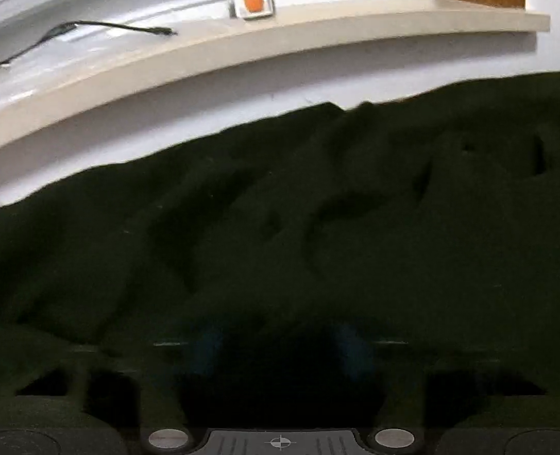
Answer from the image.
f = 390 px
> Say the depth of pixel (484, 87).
39.4 cm
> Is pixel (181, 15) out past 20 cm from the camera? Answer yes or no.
yes
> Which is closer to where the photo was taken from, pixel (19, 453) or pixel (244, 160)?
pixel (19, 453)
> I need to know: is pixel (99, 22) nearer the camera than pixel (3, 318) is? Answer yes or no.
no
